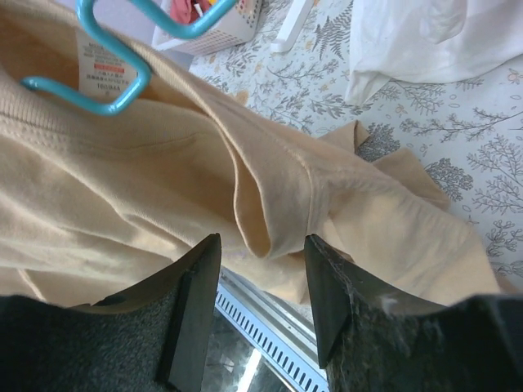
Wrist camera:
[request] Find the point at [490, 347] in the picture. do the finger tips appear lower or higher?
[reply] In the picture, the finger tips appear higher than the point at [490, 347].
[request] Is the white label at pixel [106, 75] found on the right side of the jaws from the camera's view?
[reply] no
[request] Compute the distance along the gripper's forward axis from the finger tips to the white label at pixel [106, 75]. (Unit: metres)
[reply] About 0.037 meters along the axis.
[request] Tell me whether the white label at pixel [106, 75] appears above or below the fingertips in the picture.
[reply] In the picture, the white label at pixel [106, 75] is above the fingertips.
